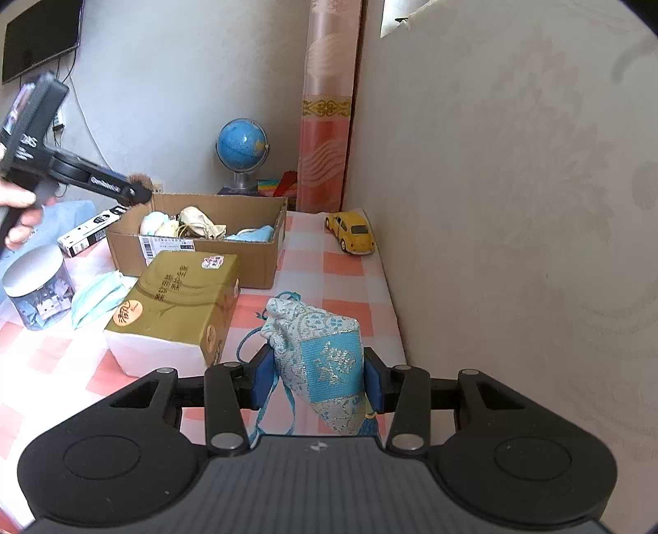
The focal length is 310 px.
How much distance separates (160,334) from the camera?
213mm

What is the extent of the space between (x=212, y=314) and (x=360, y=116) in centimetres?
67.0

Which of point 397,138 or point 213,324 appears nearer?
point 213,324

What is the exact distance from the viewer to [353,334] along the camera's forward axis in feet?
0.409

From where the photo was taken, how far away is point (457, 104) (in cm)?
20.7

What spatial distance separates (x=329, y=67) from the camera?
0.703 meters

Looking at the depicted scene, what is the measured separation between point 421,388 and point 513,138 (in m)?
0.156

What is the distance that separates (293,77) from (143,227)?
101.6cm

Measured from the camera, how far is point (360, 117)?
2.286 ft

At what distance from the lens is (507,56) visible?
0.420 ft

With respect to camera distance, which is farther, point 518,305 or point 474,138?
point 474,138

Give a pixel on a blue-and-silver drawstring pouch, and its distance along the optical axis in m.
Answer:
(325, 357), 0.120 m

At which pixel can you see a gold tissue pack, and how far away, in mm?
(177,296), 249 mm

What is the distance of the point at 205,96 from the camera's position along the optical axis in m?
1.065

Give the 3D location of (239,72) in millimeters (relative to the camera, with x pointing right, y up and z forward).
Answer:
(-336, 866, 1018)

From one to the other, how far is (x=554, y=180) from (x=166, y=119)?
1450 mm

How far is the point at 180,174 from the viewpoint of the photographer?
1.268 meters

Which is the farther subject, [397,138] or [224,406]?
[397,138]

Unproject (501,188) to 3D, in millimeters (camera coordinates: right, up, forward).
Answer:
(112, 58, 159)

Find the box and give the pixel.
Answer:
[198, 263]
